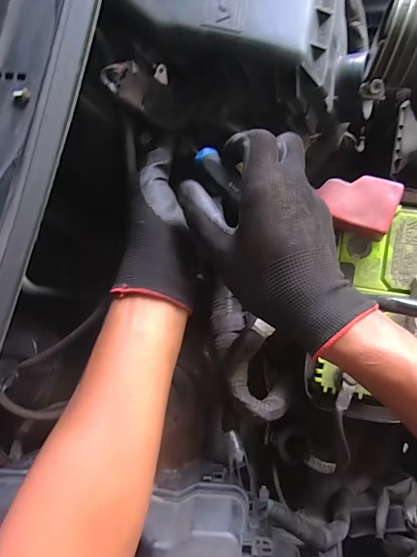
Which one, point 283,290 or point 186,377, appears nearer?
point 283,290

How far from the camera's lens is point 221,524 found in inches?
10.54

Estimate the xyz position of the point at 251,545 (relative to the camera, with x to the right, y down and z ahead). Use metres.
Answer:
(0.036, 0.218, 0.290)

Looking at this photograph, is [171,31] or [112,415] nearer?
[112,415]

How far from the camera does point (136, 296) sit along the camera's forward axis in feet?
0.925

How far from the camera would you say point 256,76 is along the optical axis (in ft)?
1.033

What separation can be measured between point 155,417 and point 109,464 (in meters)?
0.042

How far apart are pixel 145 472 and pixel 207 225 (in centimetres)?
17.8

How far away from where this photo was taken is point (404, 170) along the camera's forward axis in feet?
1.309

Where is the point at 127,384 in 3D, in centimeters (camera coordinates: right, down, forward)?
(-5.6, 7.5, 26.2)

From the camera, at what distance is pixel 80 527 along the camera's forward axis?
220mm

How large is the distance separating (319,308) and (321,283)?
18mm

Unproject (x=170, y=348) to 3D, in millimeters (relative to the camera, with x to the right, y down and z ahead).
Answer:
(-28, 54, 282)

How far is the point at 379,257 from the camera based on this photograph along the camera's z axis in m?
0.339

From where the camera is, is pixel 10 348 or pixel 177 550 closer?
pixel 177 550

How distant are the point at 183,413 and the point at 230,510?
0.156 meters

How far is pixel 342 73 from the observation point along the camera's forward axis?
0.347 meters

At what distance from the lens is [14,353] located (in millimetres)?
433

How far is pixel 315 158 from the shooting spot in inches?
16.93

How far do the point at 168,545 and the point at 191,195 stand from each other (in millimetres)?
252

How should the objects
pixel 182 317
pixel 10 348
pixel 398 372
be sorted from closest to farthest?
pixel 398 372
pixel 182 317
pixel 10 348

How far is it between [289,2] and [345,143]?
0.200 metres

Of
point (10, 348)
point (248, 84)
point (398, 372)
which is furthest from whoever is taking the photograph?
point (10, 348)
